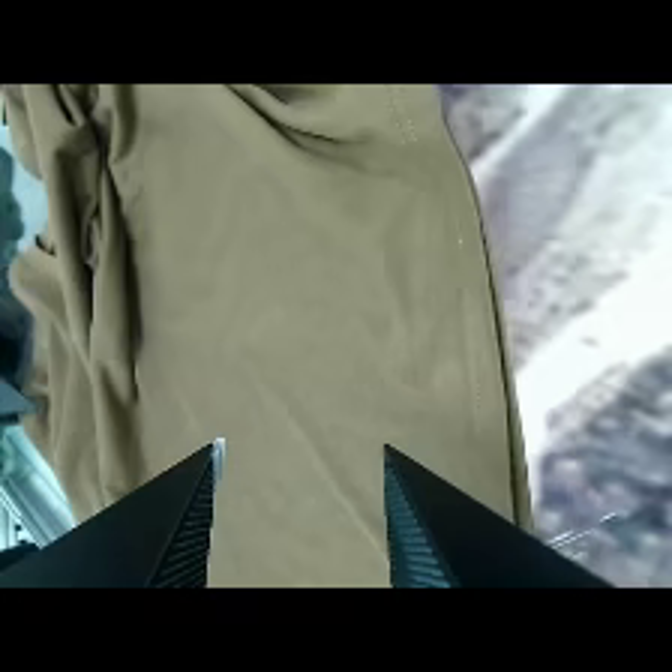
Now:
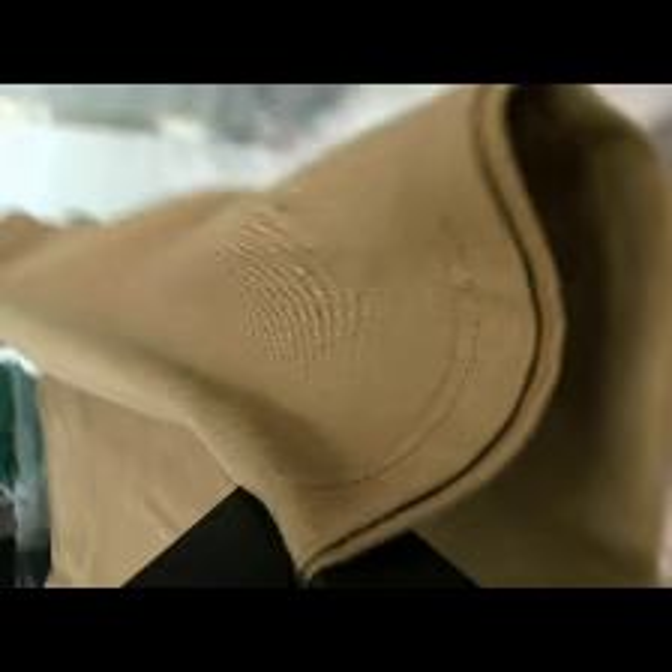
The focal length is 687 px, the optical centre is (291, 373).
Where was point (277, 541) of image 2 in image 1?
on the gripper
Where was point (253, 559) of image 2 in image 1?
on the gripper
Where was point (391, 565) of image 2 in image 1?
on the gripper
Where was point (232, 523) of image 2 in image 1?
on the gripper
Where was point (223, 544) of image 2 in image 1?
on the gripper
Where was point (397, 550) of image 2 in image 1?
on the gripper
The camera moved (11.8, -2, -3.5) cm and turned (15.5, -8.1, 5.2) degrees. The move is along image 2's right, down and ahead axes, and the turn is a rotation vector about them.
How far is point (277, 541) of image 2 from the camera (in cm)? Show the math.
Same point in image 1: it moves with the camera, so can't triangulate
Estimated depth ~ 11.7 cm
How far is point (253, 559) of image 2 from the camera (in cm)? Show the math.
Same point in image 1: it moves with the camera, so can't triangulate
Estimated depth ~ 10.9 cm
